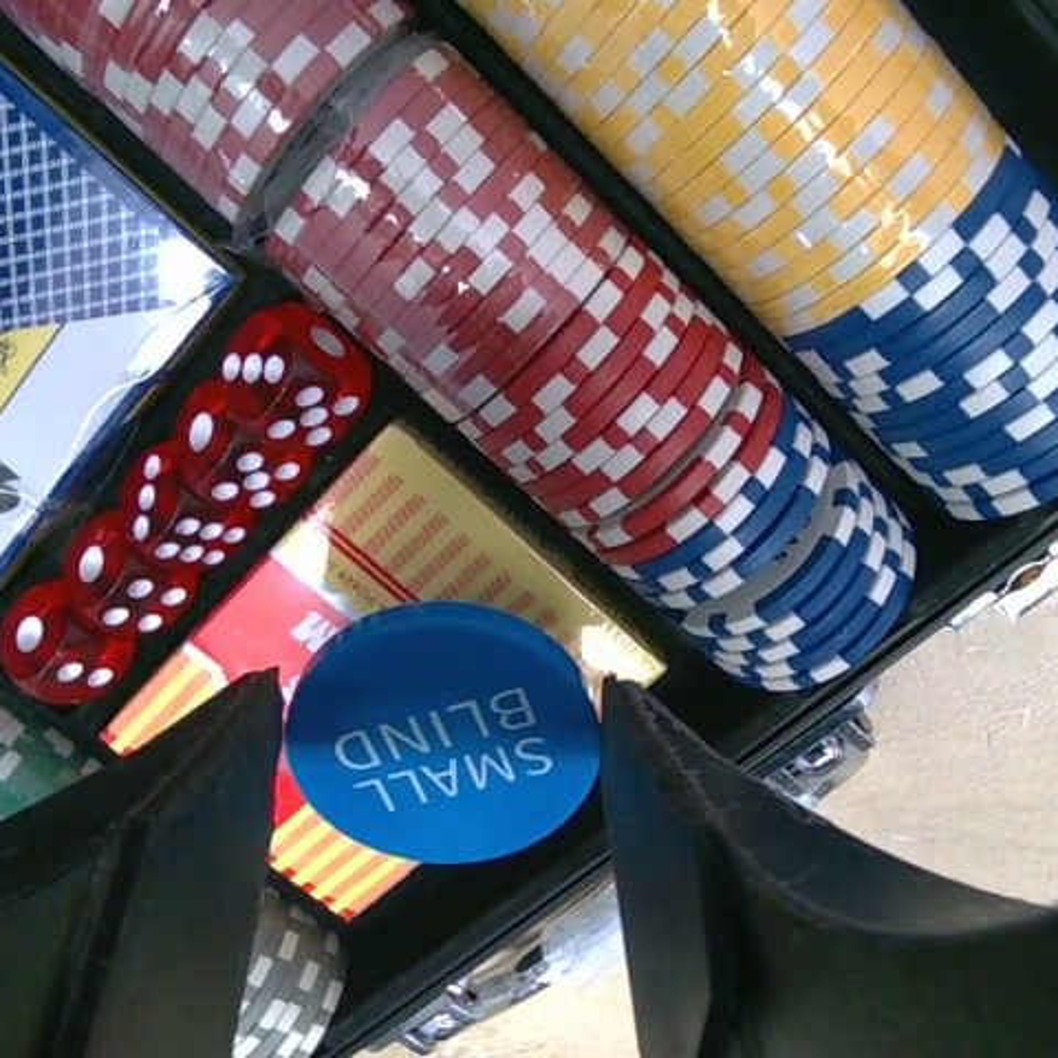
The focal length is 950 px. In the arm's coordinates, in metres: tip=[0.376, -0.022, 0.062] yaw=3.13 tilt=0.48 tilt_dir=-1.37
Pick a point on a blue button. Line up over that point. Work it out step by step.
Blue button: at (439, 710)
Going straight down, the gripper lands at: (439, 692)
Offset right in the image ≈ 0.001 m
Offset up in the image ≈ 0.001 m
Image right, in the arm's axes = (cos(yaw), sin(yaw)) = (cos(3.13), sin(3.13)) = (-1.000, 0.012)
Image up, in the arm's axes = (-sin(yaw), cos(yaw)) = (-0.012, -1.000)
Move = offset right × image right + offset up × image up = 0.001 × (-1.000, 0.012) + 0.001 × (-0.012, -1.000) = (-0.001, -0.001) m
Target = tip + move = (0.376, -0.022) + (-0.001, -0.001) = (0.375, -0.023) m
Length of the move = √((-0.001)² + (-0.001)²) = 0.001 m
Lined up to begin with (within 0.02 m)? 0.001 < 0.02, so yes
